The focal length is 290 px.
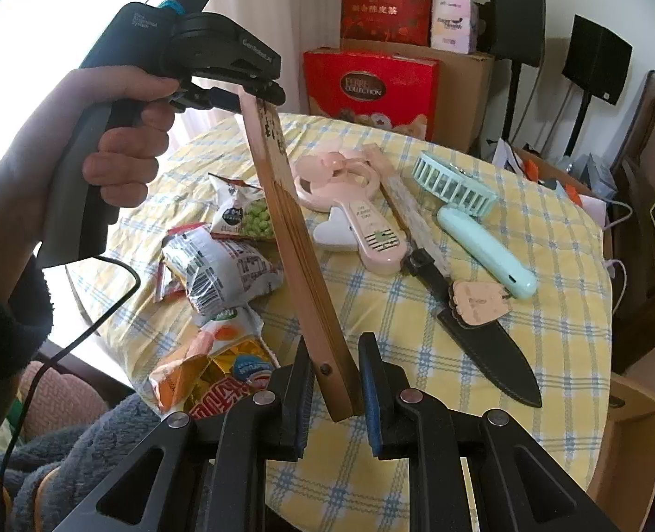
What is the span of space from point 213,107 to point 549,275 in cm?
33.8

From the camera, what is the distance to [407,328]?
0.178 metres

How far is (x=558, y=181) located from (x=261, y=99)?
65.6cm

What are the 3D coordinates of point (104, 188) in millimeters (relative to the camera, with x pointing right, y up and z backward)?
(-119, 41, -113)

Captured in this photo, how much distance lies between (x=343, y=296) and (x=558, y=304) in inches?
7.10

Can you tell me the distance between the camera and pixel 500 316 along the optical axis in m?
0.166

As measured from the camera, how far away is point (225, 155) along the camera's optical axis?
354mm

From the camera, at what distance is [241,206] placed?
21.7cm

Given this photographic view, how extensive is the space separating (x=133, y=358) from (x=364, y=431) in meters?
0.170

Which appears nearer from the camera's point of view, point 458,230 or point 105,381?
point 458,230

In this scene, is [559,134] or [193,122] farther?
[559,134]

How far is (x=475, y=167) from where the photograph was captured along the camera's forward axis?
29.8cm

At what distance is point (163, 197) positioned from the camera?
0.306 meters

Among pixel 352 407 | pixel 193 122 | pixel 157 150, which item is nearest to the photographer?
pixel 352 407

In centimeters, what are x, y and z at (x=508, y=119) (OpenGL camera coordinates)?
(53.3, 43.9, -63.9)

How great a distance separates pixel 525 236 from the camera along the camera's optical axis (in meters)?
0.226

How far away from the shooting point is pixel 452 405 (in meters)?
0.142
